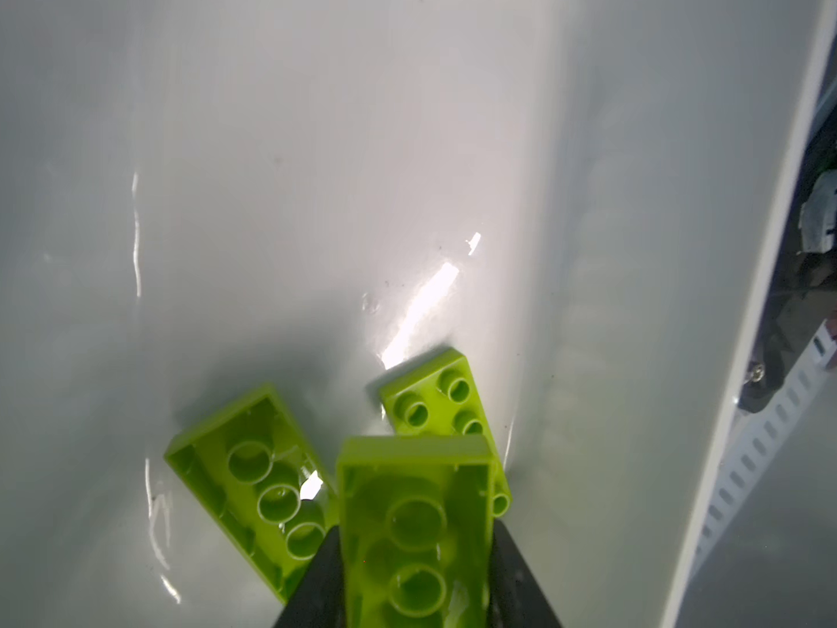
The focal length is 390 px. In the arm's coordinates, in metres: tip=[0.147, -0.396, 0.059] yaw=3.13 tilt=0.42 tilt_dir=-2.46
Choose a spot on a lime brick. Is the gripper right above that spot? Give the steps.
Lime brick: pixel (410, 476)
Where the gripper would land: (411, 539)
Offset right in the picture ≈ -0.003 m
Offset up in the picture ≈ 0.023 m
Picture right, in the arm's axes = (cos(yaw), sin(yaw)) = (cos(3.13), sin(3.13)) = (-1.000, 0.012)
Picture up, in the arm's axes = (-sin(yaw), cos(yaw)) = (-0.012, -1.000)
Move = offset right · picture right + offset up · picture up = -0.003 · (-1.000, 0.012) + 0.023 · (-0.012, -1.000) = (0.003, -0.023) m
Target = tip + move = (0.147, -0.396) + (0.003, -0.023) = (0.150, -0.419) m
Distance to move = √(0.003² + (-0.023)²) = 0.023 m
Lined up (within 0.02 m)? 0.023 ≥ 0.02, so no
